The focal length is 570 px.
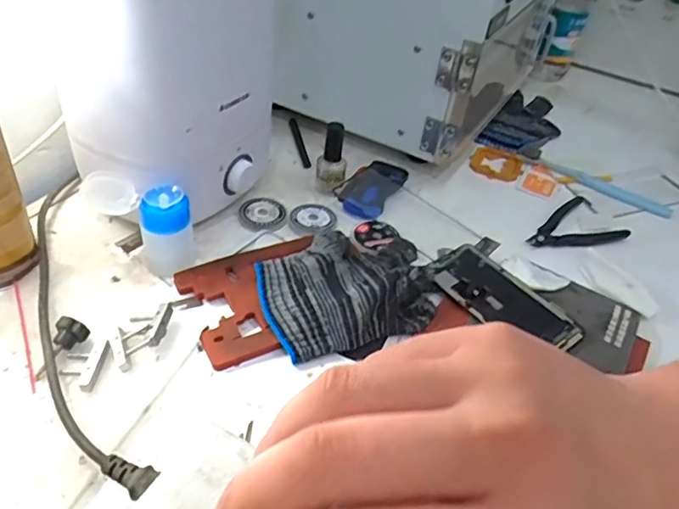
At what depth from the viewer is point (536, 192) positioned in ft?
2.202

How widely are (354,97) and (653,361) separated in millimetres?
407

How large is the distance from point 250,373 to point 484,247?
0.282 metres

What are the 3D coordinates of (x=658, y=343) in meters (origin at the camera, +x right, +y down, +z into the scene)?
(0.282, 0.079, 0.507)

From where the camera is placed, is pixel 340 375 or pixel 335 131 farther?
pixel 335 131

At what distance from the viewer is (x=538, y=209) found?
2.096 feet

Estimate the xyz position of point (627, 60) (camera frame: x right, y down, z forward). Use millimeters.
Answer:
(441, -297, 875)

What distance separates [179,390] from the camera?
42.2cm

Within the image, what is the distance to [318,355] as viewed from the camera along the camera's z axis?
452mm

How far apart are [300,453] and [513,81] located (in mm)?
845

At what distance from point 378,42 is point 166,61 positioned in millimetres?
251

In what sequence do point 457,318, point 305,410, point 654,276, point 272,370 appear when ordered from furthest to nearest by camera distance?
1. point 654,276
2. point 457,318
3. point 272,370
4. point 305,410

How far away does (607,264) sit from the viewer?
55.6 centimetres

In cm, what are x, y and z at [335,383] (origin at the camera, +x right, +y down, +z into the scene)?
(-0.1, 3.5, 15.6)

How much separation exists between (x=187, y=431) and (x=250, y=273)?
0.148m

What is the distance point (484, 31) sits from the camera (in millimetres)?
545

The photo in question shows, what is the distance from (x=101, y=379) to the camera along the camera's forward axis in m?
0.411

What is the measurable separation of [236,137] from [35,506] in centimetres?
32.6

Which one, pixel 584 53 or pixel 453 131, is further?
pixel 584 53

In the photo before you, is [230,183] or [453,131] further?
[453,131]

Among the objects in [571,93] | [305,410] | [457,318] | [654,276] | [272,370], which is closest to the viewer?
[305,410]

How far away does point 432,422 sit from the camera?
14.0 cm

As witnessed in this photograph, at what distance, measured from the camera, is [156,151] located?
0.477 m
